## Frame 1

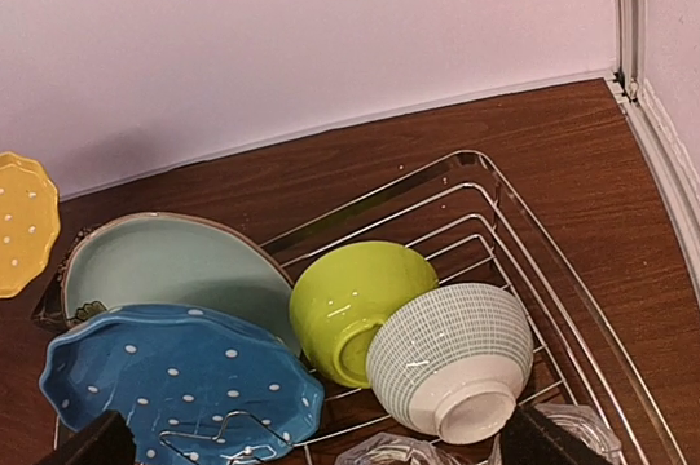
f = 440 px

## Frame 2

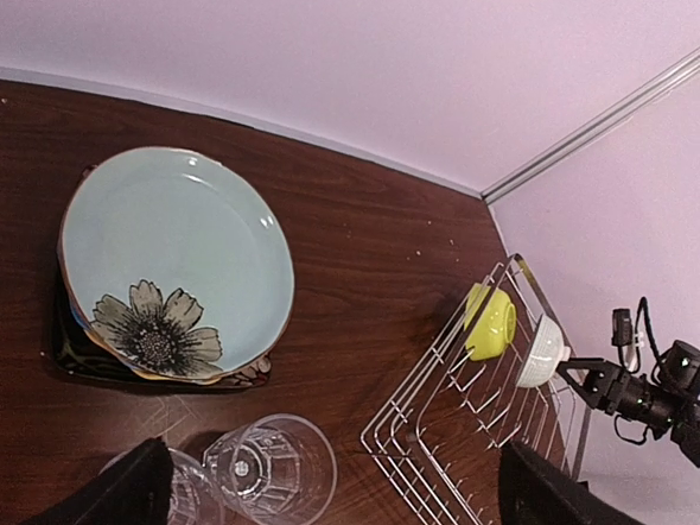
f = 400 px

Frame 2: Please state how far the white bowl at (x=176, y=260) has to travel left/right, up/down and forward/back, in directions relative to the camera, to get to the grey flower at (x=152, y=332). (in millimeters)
left by 6, down by 52, back by 35
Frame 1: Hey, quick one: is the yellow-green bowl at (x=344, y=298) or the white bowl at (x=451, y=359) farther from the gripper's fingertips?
yellow-green bowl
